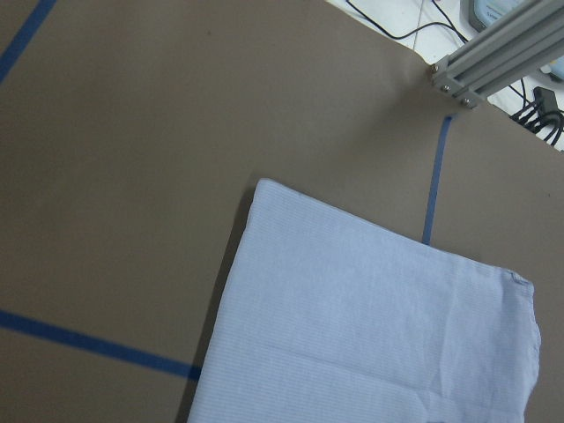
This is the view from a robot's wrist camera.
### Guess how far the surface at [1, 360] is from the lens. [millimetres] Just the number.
253

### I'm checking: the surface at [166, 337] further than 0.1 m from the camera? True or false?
True

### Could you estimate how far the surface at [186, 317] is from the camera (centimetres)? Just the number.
30.6

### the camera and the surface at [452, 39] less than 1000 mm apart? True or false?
True

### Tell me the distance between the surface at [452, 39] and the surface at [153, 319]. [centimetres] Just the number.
66.4

